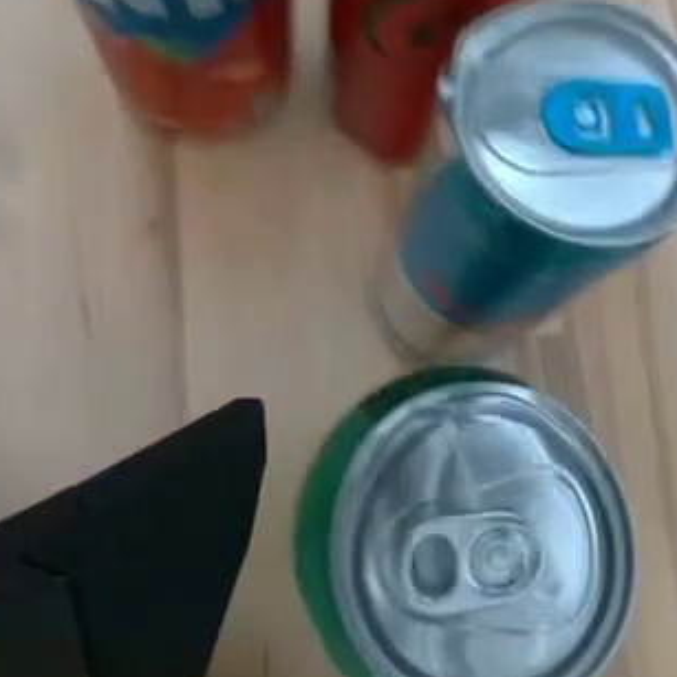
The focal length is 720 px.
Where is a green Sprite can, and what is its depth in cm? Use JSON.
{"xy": [466, 550], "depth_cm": 11.7}
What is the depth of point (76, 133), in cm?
25.0
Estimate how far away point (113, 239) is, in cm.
24.3
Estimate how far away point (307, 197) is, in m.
0.258
